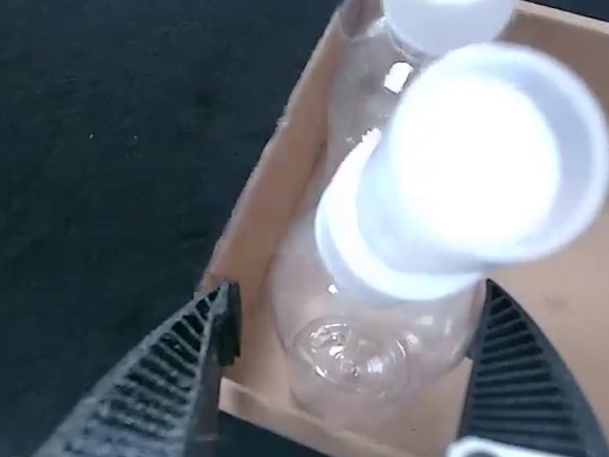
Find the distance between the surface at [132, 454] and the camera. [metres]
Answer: 0.079 metres
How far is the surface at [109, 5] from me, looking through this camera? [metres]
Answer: 0.255 metres
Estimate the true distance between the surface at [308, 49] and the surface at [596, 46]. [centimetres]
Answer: 11.6 centimetres
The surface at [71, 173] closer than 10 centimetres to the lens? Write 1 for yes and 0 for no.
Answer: 0
